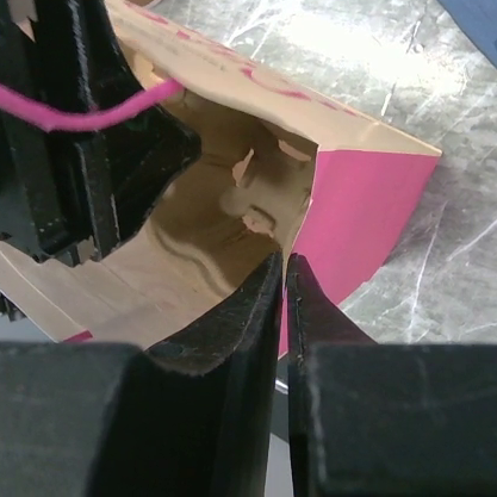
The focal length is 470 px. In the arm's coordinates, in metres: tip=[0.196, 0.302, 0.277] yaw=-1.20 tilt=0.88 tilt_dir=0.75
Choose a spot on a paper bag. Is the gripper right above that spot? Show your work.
Paper bag: at (250, 190)
Where the gripper would land: (428, 207)
Gap right in the image ≈ -0.067 m
Gap up in the image ≈ 0.020 m
Image right, in the arm's axes = (cos(yaw), sin(yaw)) = (cos(-1.20), sin(-1.20)) = (0.362, -0.932)
Image up, in the arm's axes = (-sin(yaw), cos(yaw)) = (0.932, 0.362)
Move = gap right × image right + gap up × image up = -0.067 × (0.362, -0.932) + 0.020 × (0.932, 0.362) = (-0.006, 0.070) m
Target = tip + move = (0.196, 0.302) + (-0.006, 0.070) = (0.190, 0.372) m
Distance to move = √((-0.006)² + 0.070²) = 0.070 m
Lined up (within 0.02 m)? 0.070 ≥ 0.02, so no
